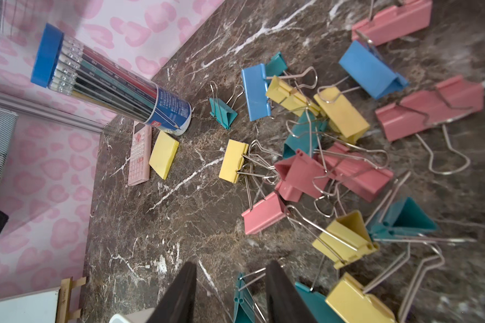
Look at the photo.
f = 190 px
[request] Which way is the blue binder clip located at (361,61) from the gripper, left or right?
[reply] Right.
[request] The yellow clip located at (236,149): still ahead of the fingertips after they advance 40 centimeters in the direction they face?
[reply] No.
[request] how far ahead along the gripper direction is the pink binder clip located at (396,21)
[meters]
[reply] 0.127 meters.
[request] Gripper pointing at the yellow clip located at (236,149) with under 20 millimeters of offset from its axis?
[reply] Yes.
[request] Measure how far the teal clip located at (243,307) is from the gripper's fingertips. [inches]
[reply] 4.1 inches.
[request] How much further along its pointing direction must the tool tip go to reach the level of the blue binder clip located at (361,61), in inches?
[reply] 4.7 inches.
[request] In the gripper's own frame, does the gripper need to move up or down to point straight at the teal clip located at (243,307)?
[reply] Down.
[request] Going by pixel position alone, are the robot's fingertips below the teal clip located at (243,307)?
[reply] No.
